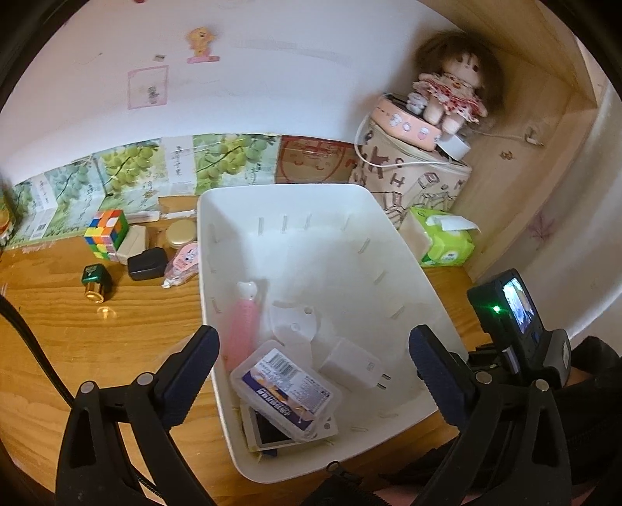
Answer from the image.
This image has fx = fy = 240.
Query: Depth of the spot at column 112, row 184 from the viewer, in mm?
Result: 339
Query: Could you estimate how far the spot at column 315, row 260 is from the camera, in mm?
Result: 359
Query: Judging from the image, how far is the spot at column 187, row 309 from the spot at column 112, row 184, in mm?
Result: 334
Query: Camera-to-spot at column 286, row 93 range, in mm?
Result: 330
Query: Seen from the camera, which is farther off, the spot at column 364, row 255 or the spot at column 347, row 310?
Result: spot at column 364, row 255
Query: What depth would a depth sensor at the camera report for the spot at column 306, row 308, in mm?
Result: 285
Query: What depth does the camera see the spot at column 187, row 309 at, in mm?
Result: 267
